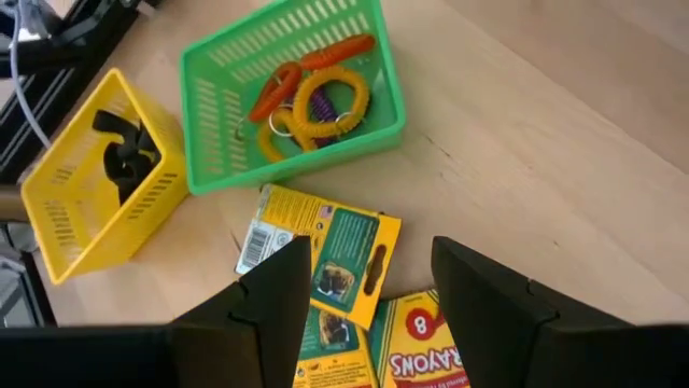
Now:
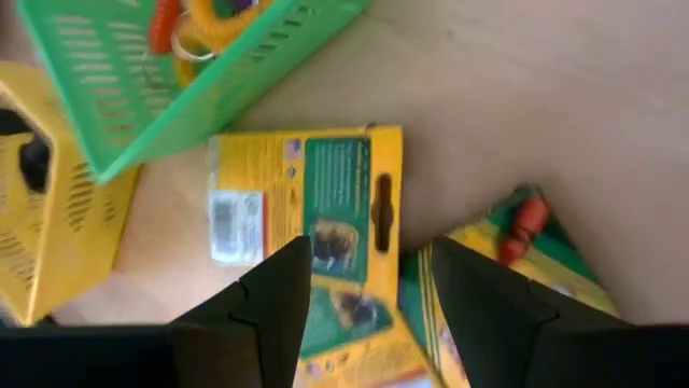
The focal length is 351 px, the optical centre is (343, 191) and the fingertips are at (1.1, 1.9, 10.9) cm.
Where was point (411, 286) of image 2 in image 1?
[379, 323]
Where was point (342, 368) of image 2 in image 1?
[311, 375]
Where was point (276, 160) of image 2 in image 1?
[311, 214]
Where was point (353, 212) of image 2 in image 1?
[354, 264]
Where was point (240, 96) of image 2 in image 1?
[302, 168]
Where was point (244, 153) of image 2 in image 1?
[289, 203]
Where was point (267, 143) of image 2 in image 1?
[308, 202]
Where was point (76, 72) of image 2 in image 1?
[199, 116]
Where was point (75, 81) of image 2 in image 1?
[197, 122]
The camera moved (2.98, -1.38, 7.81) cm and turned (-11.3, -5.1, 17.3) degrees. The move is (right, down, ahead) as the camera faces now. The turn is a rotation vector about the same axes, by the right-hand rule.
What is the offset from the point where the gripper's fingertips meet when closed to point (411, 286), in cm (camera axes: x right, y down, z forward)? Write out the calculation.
Match in image 1: (379, 323)
Lens distortion: small
With the camera's turn undone = (379, 323) rotated by (11.3, 5.1, -17.3) degrees = (435, 231)
Shift in y = 231 − 286 = -55 px
Pixels from centre = 231 − 191 = 40 px
Depth = (focal length × move down − pixels from centre × move ahead) / shift = (351 × (-1.38) − 40 × 7.81) / (-55) = (-484.38 − 312.4) / (-55) = -796.78 / (-55) = 14.5 cm
Right of the camera = (x − centre x) × depth / focal length = (411 − 343) × 14.5 / 351 = 2.8 cm
Down from the camera = (y − centre y) × depth / focal length = (286 − 191) × 14.5 / 351 = 3.9 cm
Offset = (right, down, depth) − fingertips = (2.8, 3.9, 14.5) − (1.1, 1.9, 10.9) = (1.7, 2.0, 3.6) cm
If I closed now, would that point be between the fingertips? no
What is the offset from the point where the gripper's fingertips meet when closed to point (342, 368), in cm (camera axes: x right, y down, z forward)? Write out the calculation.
Match in image 1: (311, 375)
Lens distortion: small
With the camera's turn undone = (311, 375) rotated by (11.3, 5.1, -17.3) degrees = (385, 292)
Shift in y = 292 − 368 = -76 px
Pixels from centre = 292 − 191 = 101 px
Depth = (focal length × move down − pixels from centre × move ahead) / shift = (351 × (-1.38) − 101 × 7.81) / (-76) = (-484.38 − 788.81) / (-76) = -1273.19 / (-76) = 16.8 cm
Right of the camera = (x − centre x) × depth / focal length = (342 − 343) × 16.8 / 351 = 0.0 cm
Down from the camera = (y − centre y) × depth / focal length = (368 − 191) × 16.8 / 351 = 8.5 cm
Offset = (right, down, depth) − fingertips = (0.0, 8.5, 16.8) − (1.1, 1.9, 10.9) = (-1.1, 6.6, 5.9) cm
If I closed now, would that point be between the fingertips? no
